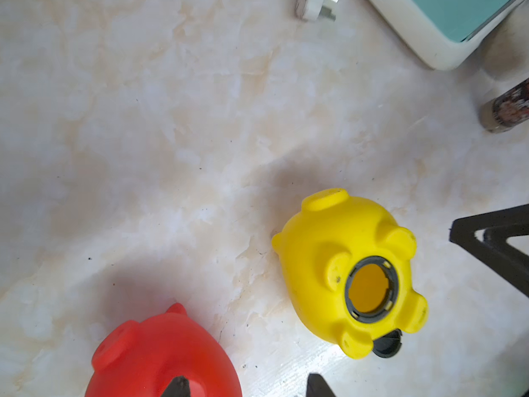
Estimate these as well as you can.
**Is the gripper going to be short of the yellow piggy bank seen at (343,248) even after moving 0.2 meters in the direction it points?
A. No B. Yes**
A

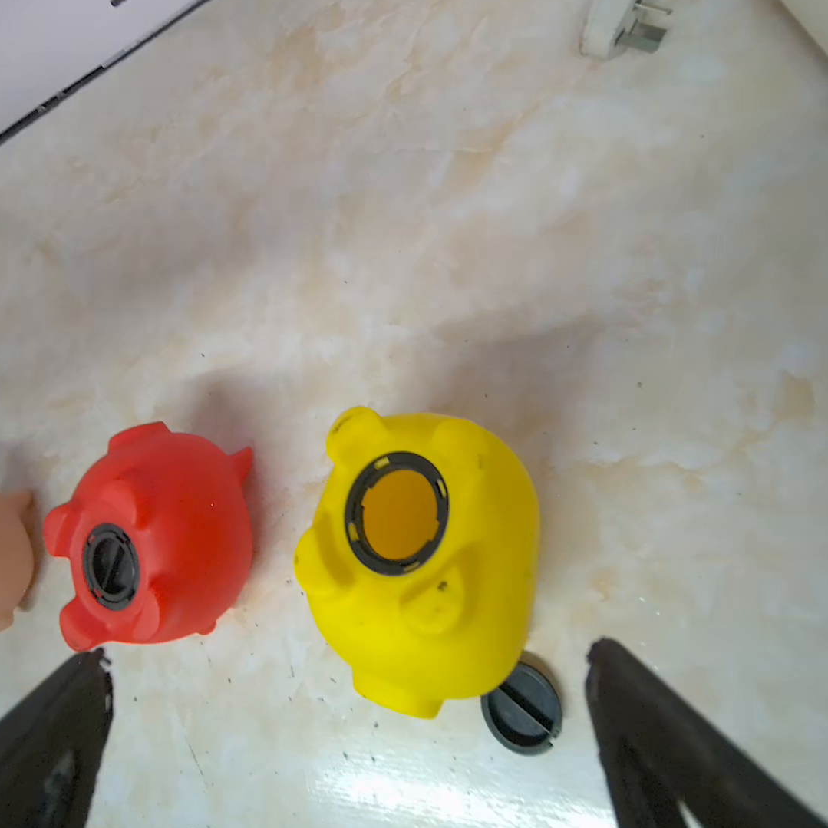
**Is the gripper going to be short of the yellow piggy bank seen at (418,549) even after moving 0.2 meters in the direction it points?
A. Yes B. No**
B

